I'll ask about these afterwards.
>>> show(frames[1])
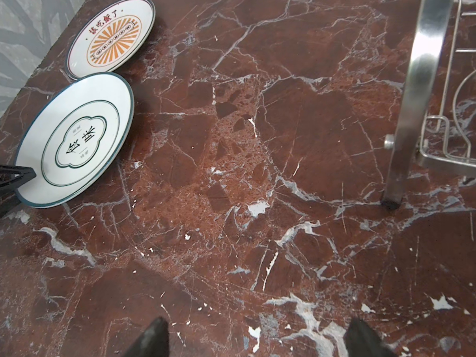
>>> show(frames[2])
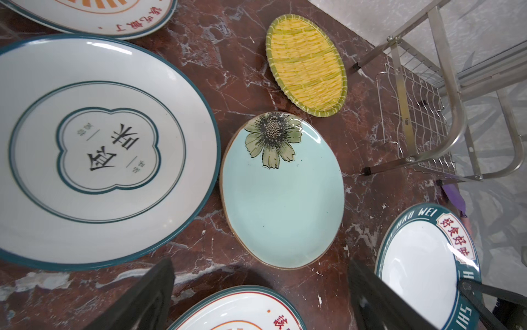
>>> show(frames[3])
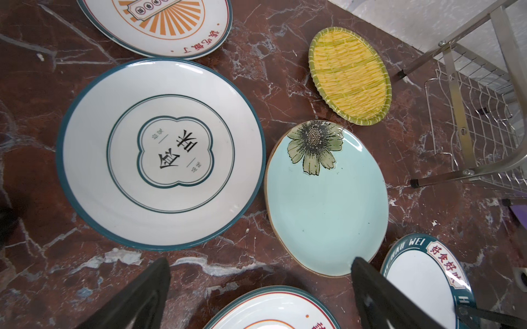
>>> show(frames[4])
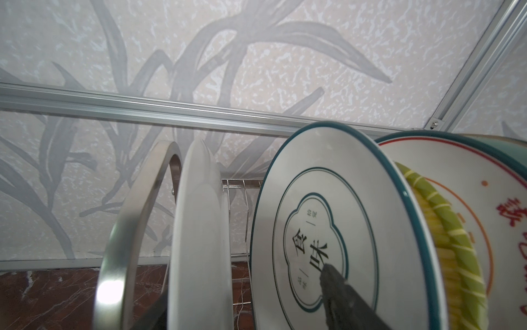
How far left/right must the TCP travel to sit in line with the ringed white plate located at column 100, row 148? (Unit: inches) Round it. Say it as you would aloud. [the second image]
Left: six inches
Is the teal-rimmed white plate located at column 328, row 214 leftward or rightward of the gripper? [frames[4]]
Right
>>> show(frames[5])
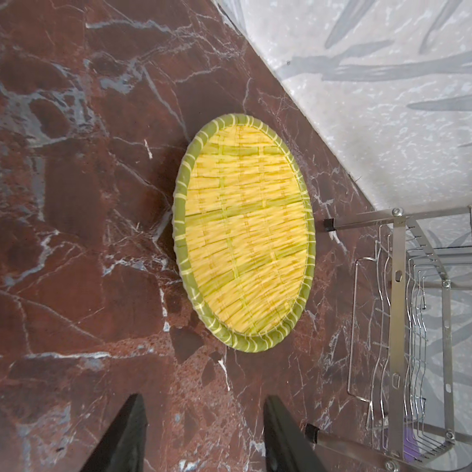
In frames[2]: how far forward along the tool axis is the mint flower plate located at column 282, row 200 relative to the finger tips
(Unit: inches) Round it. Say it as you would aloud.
Six inches
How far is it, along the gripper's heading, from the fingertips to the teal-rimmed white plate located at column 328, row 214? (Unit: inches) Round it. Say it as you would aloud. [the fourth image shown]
Two inches
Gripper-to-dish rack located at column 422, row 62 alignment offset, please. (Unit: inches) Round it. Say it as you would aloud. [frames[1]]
Right: three inches, then up: three inches
